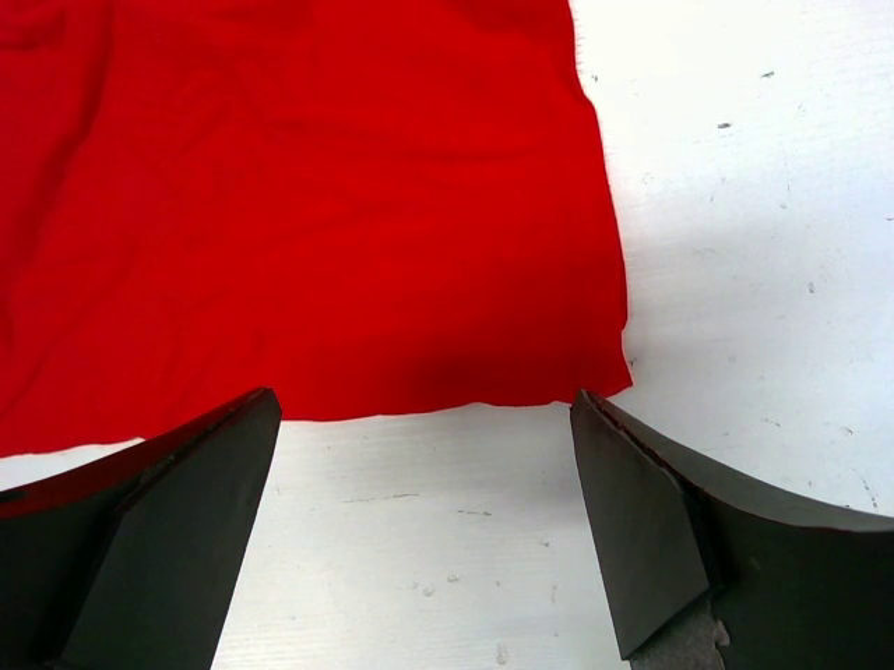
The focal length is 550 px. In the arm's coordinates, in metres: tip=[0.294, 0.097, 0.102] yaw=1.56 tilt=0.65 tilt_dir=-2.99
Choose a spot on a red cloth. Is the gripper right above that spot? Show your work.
Red cloth: at (337, 203)
Spot straight below the gripper: (459, 330)
Error right in the picture ≈ -0.052 m
Error up in the picture ≈ 0.053 m
Picture right, in the arm's axes = (cos(yaw), sin(yaw)) = (cos(1.56), sin(1.56)) = (0.011, 1.000)
Picture up, in the arm's axes = (-sin(yaw), cos(yaw)) = (-1.000, 0.011)
Move = error right × picture right + error up × picture up = -0.052 × (0.011, 1.000) + 0.053 × (-1.000, 0.011) = (-0.054, -0.051) m
Goal = tip + move = (0.294, 0.097) + (-0.054, -0.051) = (0.240, 0.046) m
Length of the move = √((-0.054)² + (-0.051)²) = 0.074 m
Lined up (within 0.02 m)? 0.074 ≥ 0.02, so no
